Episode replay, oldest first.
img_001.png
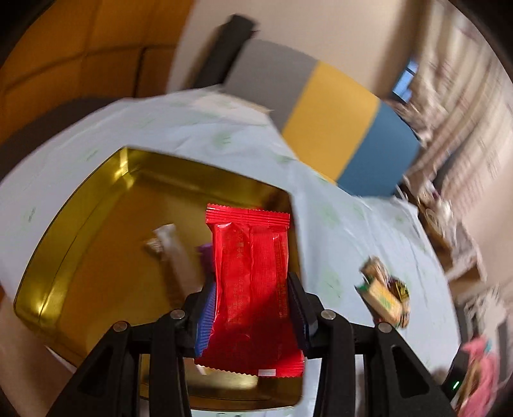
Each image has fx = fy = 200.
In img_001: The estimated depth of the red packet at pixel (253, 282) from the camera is 108 mm.
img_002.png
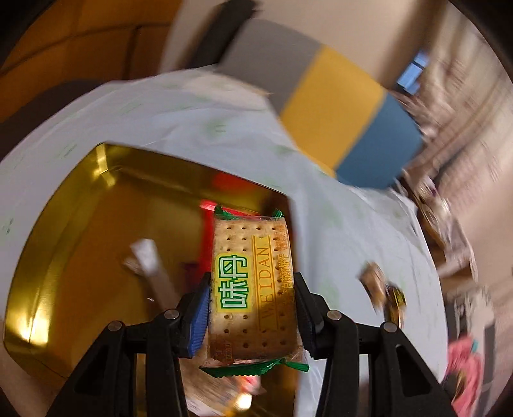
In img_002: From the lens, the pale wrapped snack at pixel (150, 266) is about 175 mm away.
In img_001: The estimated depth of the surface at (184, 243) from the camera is 236 mm.
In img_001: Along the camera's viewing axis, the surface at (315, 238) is 331 mm out.
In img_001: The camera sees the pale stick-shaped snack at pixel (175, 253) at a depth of 199 mm.
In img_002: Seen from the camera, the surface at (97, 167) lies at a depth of 203 mm.
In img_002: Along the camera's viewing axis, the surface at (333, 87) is 696 mm out.
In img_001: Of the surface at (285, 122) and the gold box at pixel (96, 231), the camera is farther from the surface at (285, 122).
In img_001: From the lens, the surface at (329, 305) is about 253 mm away.
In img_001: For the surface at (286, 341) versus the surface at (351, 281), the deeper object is the surface at (351, 281).
